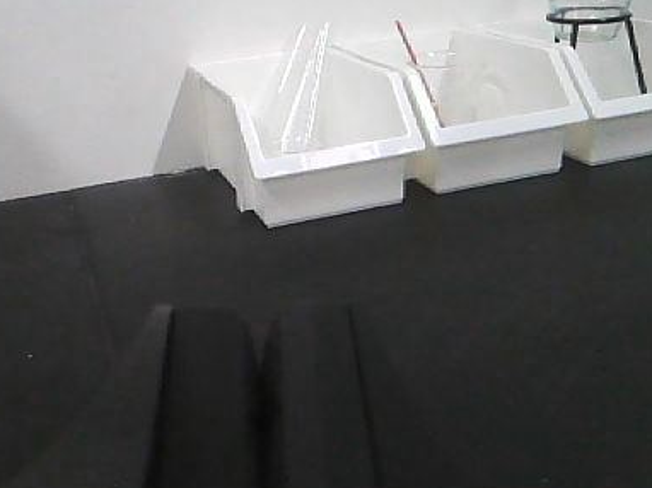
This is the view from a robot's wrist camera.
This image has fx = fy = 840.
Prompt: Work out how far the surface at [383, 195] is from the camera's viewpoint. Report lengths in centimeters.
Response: 74.1 cm

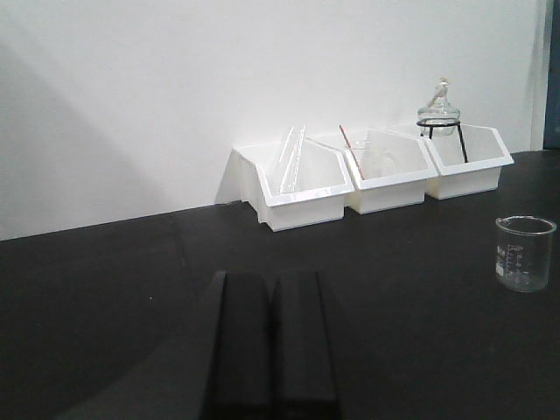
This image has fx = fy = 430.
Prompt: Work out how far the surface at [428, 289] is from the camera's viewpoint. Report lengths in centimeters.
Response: 50.1 cm

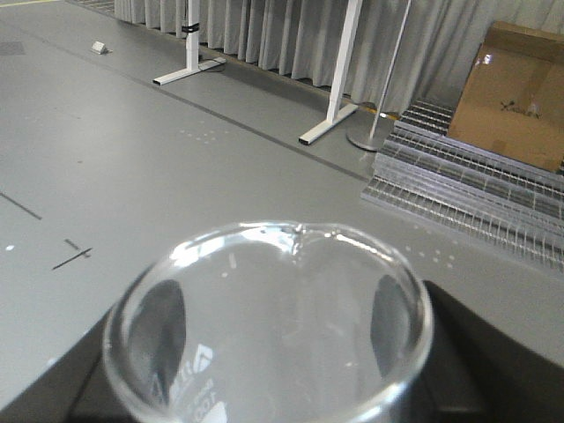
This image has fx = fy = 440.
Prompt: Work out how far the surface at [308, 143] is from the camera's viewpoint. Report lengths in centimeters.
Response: 228.3 cm

